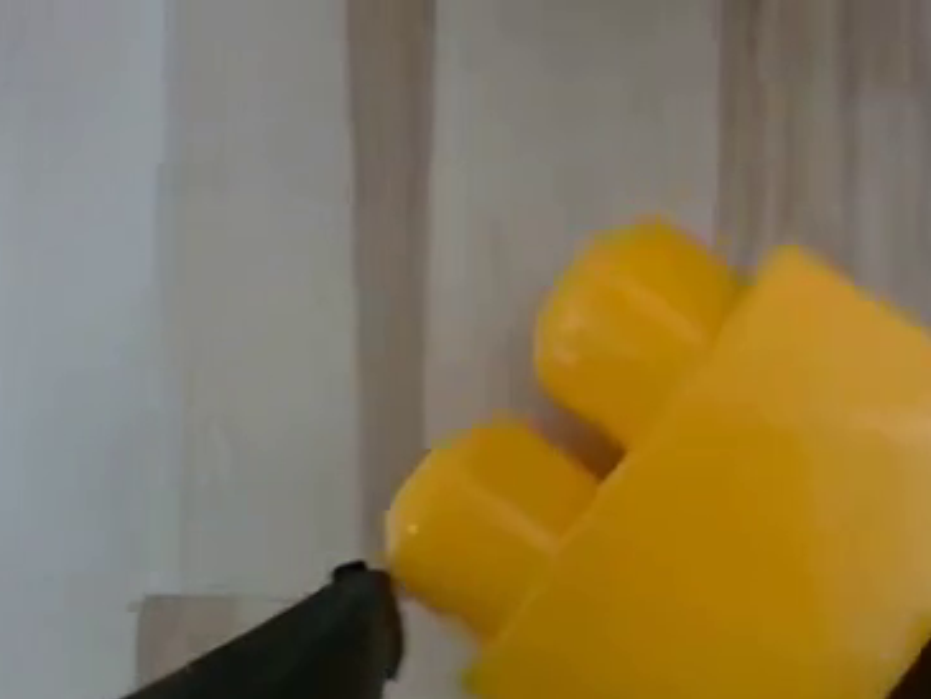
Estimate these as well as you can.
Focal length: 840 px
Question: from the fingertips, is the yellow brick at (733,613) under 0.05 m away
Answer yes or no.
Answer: yes

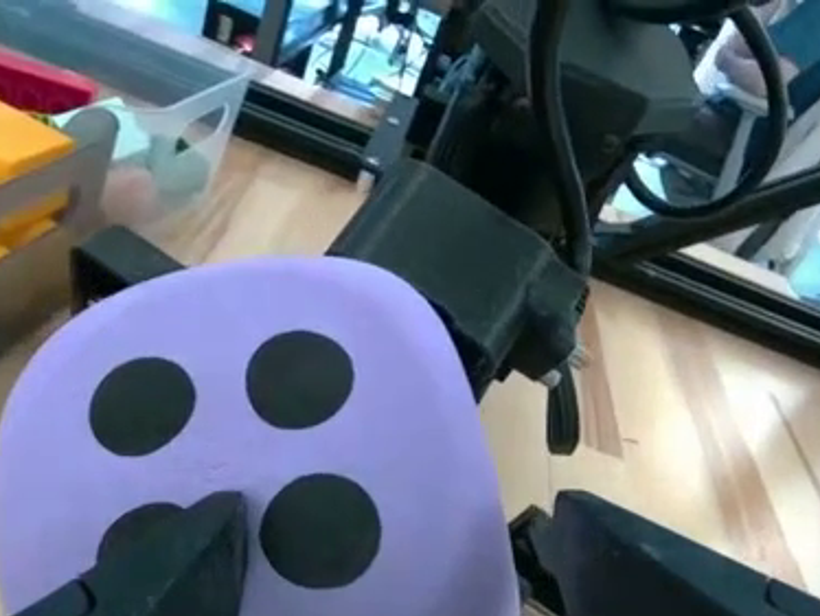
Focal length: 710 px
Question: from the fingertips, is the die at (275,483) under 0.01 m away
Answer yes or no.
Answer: no

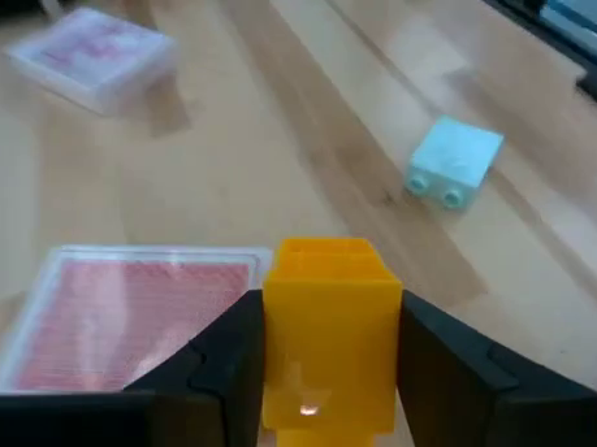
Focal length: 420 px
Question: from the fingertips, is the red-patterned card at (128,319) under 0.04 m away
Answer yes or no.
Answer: no

